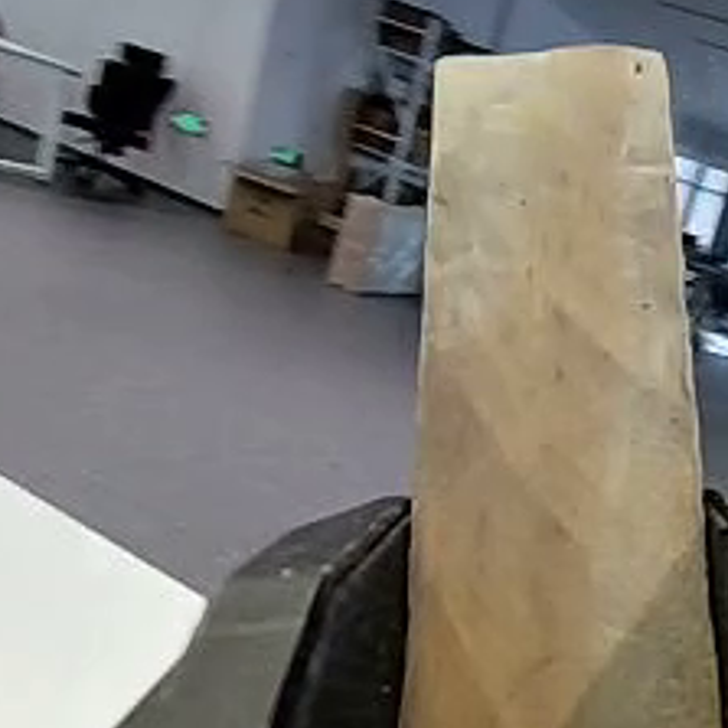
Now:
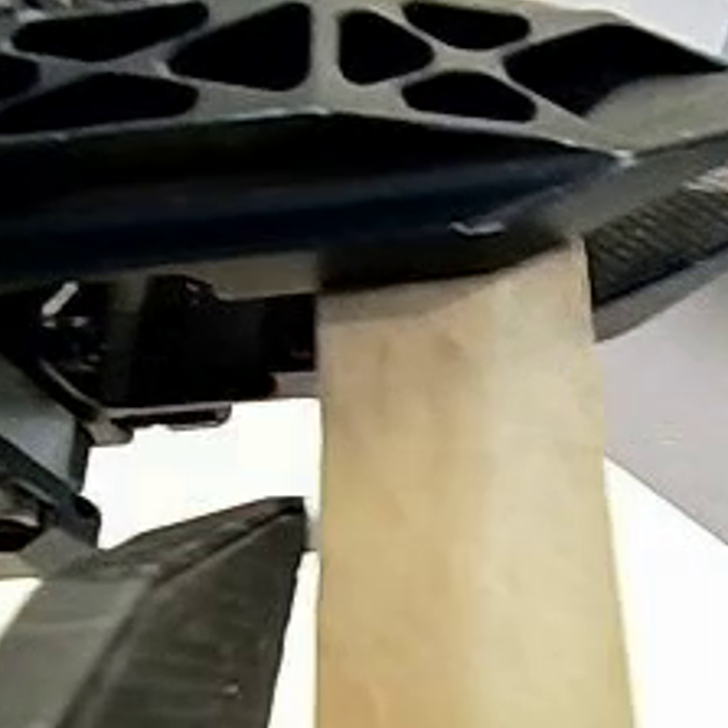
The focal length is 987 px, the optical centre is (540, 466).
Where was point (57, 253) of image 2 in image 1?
out of view
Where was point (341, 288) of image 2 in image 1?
out of view
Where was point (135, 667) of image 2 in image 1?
on the gripper
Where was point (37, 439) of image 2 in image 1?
out of view
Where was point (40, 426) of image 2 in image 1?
out of view
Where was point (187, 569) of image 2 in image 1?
on the gripper
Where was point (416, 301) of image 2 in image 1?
out of view
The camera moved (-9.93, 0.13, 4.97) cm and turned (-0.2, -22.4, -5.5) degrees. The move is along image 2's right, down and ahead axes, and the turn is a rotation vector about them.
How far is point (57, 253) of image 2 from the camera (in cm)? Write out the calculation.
Same point in image 1: out of view, so can't triangulate
Depth by eye ≈ 9.3 cm
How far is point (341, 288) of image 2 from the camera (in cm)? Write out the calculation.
Same point in image 1: out of view, so can't triangulate
Depth by eye ≈ 10.3 cm
